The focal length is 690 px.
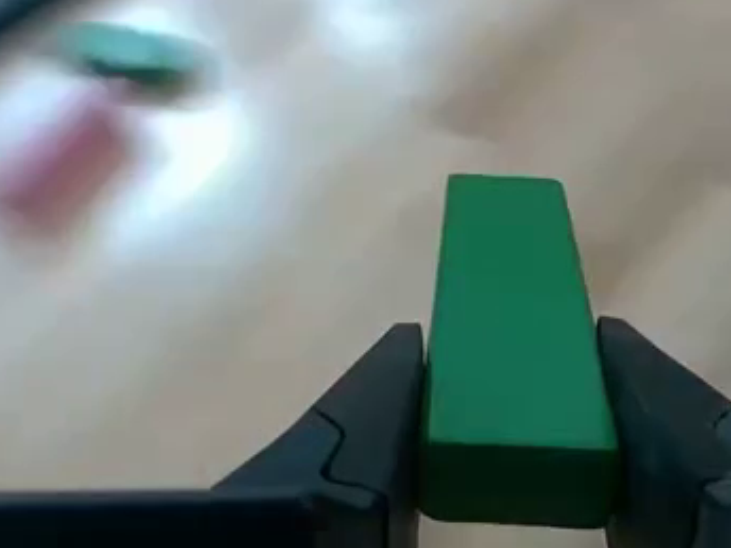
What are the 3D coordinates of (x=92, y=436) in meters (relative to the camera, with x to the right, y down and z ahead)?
(-0.090, 0.054, 0.242)

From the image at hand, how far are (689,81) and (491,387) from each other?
0.786ft

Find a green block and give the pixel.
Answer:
(519, 330)

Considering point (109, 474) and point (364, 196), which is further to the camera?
point (364, 196)

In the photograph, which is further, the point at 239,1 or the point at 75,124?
the point at 239,1

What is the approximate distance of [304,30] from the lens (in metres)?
0.35

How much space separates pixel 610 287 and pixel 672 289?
0.80 inches

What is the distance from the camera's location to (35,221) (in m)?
0.31

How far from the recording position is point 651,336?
0.21 m

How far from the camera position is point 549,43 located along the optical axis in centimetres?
30.3

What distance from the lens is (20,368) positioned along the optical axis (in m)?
0.27

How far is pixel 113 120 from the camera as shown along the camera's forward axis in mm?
337

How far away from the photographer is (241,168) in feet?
0.98

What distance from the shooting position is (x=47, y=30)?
396 mm

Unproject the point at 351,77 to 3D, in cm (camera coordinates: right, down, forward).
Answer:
(-0.6, -9.1, 31.8)

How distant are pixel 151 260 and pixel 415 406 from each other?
8.70 inches

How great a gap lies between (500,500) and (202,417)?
171 millimetres

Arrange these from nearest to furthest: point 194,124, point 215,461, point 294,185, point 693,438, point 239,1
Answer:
point 693,438, point 215,461, point 294,185, point 194,124, point 239,1
